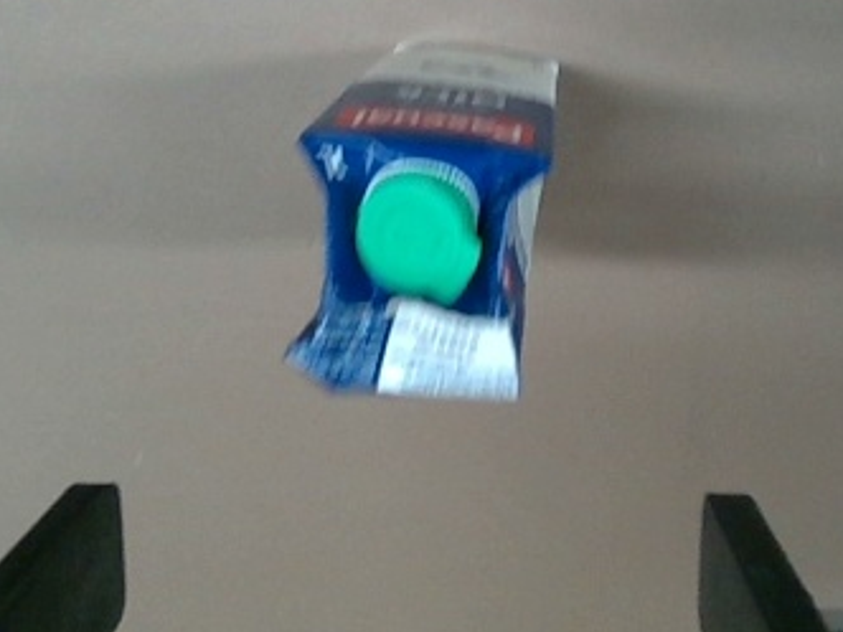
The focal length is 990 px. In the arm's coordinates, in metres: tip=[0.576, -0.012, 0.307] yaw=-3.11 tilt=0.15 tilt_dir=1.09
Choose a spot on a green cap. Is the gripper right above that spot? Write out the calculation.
Green cap: pixel (420, 247)
Where the gripper would land: (466, 316)
Gap right in the picture ≈ -0.011 m
Gap up in the picture ≈ 0.021 m
Picture right, in the arm's axes = (cos(yaw), sin(yaw)) = (cos(-3.11), sin(-3.11)) = (-1.000, -0.032)
Picture up, in the arm's axes = (-sin(yaw), cos(yaw)) = (0.032, -1.000)
Move = gap right · picture right + gap up · picture up = -0.011 · (-1.000, -0.032) + 0.021 · (0.032, -1.000) = (0.012, -0.021) m
New position = tip + move = (0.576, -0.012) + (0.012, -0.021) = (0.588, -0.033) m
Length of the move = √(0.012² + (-0.021)²) = 0.024 m
Lined up (within 0.02 m)? 0.024 ≥ 0.02, so no
